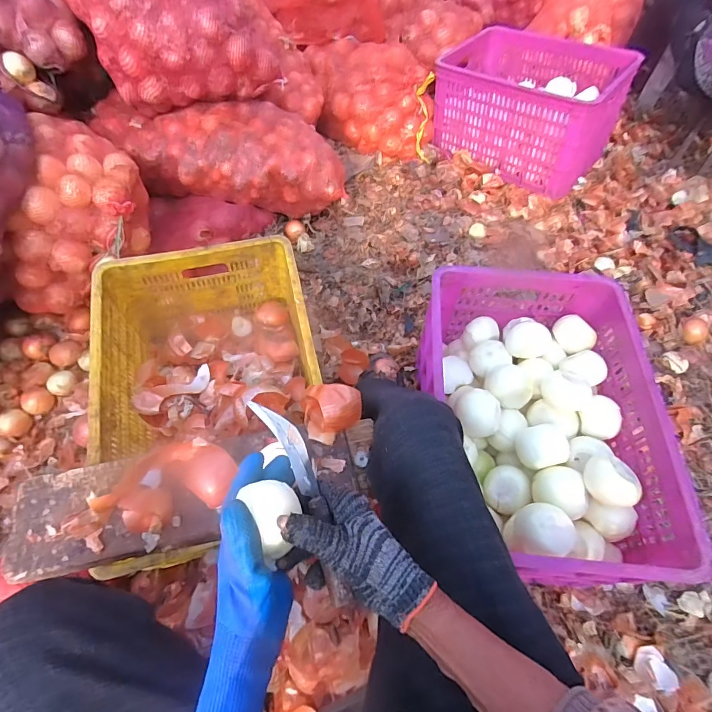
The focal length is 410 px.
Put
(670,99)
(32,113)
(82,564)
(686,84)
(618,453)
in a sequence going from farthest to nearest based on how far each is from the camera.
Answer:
(670,99) → (686,84) → (32,113) → (618,453) → (82,564)

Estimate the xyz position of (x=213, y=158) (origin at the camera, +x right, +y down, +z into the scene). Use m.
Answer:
(-0.374, -0.518, 1.081)

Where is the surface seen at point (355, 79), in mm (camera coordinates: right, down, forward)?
(-1, -884, 1315)

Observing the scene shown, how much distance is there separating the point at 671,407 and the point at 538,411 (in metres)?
0.403

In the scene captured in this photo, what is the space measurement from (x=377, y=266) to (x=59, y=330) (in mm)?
850

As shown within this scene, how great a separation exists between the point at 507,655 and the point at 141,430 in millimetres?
683

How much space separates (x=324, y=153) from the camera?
3.701 ft

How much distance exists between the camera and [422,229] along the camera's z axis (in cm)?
126.7

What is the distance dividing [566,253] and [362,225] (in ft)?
1.924

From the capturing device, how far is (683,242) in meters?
1.105

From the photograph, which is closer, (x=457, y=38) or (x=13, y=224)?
(x=13, y=224)

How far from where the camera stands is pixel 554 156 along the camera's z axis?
3.834 feet

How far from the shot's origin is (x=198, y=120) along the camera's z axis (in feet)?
3.605

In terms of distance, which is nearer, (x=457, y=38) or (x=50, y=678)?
(x=50, y=678)

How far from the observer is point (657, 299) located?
105.8cm

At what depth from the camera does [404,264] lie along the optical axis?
120.2 centimetres

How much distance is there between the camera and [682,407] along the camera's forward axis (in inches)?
36.78

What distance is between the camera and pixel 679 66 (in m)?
1.145

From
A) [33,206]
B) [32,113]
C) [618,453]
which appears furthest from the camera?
[32,113]

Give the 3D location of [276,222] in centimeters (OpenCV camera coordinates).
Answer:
(-23.9, -39.8, 122.6)

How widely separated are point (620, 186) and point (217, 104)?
1159 millimetres

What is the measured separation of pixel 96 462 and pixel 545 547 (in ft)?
2.153

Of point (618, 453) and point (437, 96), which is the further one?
point (437, 96)
